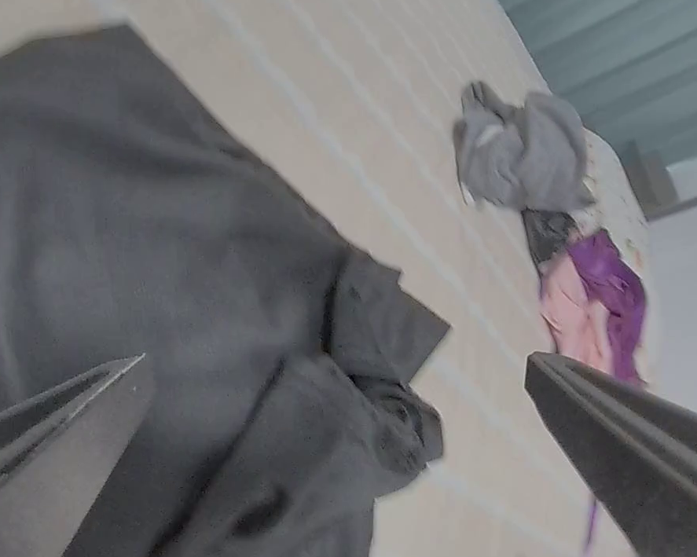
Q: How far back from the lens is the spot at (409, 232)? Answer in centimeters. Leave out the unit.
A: 33.6
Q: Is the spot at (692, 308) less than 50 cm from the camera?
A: nope
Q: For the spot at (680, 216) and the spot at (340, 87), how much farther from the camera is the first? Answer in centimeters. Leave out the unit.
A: 88.0
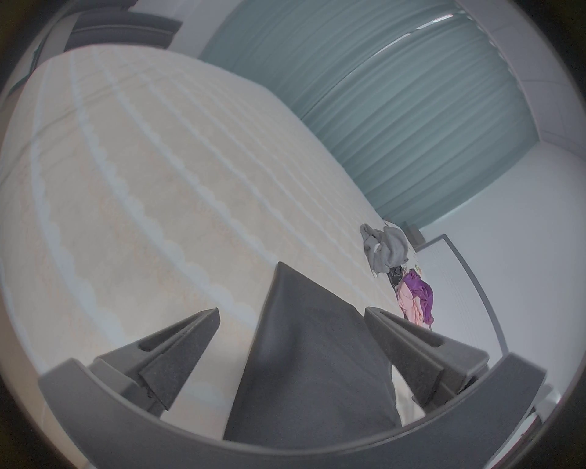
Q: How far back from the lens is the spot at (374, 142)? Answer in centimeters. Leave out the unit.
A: 122.0
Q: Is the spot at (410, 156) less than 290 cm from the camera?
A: yep
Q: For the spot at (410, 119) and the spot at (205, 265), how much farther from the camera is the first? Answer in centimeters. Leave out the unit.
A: 85.9
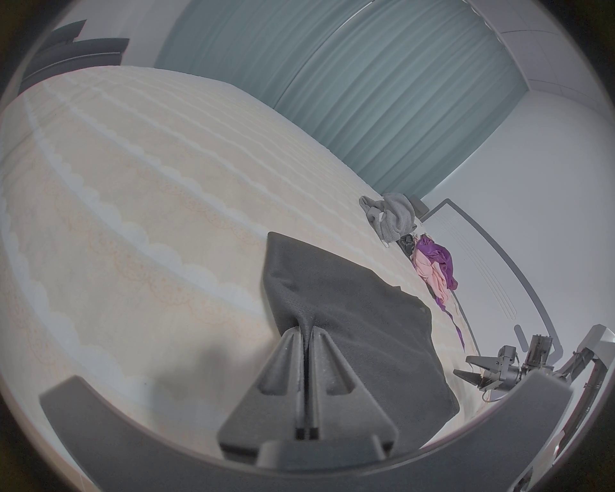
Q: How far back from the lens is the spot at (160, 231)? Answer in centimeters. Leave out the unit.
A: 9.6
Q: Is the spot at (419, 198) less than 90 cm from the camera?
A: nope
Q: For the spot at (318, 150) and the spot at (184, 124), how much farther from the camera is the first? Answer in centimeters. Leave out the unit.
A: 54.5
